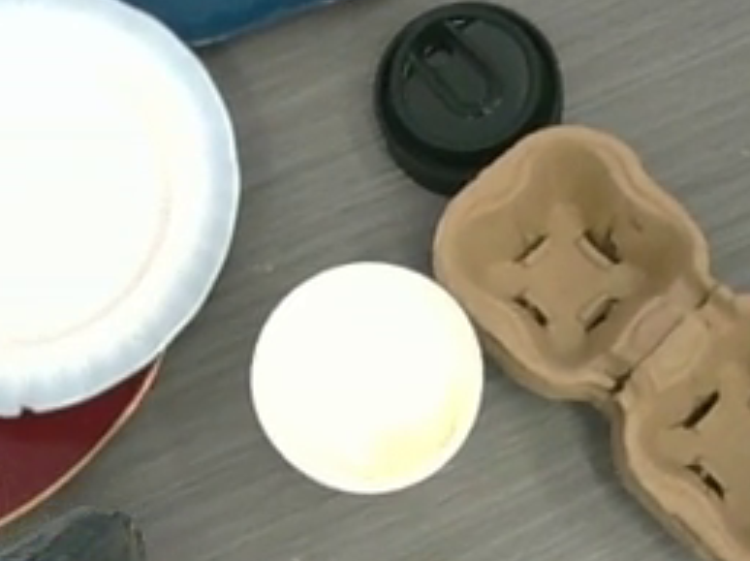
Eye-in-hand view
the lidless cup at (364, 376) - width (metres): 0.089
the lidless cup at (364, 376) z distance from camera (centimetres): 43.7
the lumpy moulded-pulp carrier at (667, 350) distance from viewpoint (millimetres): 476
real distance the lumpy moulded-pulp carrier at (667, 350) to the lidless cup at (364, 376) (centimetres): 12.8
